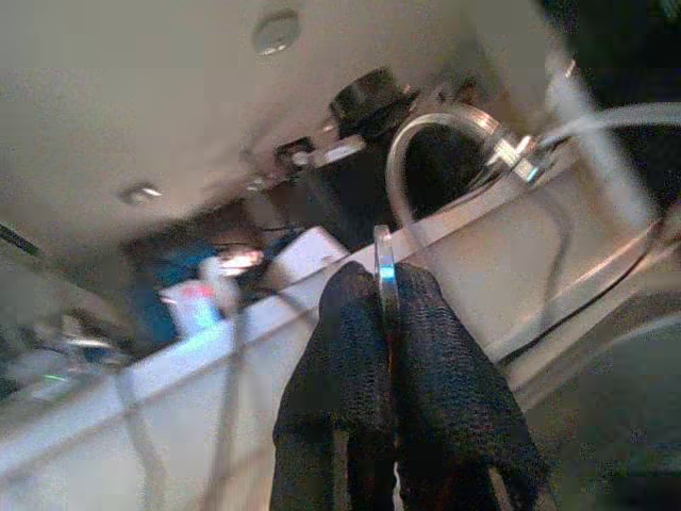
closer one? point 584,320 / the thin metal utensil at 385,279 the thin metal utensil at 385,279
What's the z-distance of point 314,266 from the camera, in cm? 50.0 centimetres
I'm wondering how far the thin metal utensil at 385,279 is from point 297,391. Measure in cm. 2.5 centimetres
